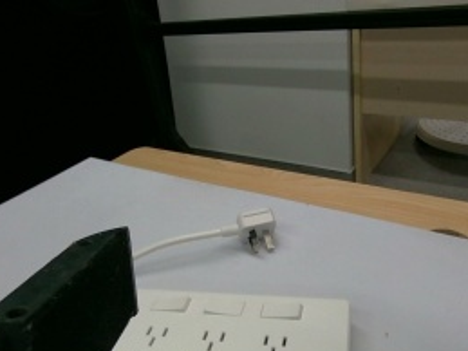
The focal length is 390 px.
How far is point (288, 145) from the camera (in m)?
1.699
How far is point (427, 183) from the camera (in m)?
1.609
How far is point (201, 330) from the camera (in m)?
0.278
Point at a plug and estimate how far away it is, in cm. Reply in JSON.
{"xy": [255, 221], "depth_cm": 37.4}
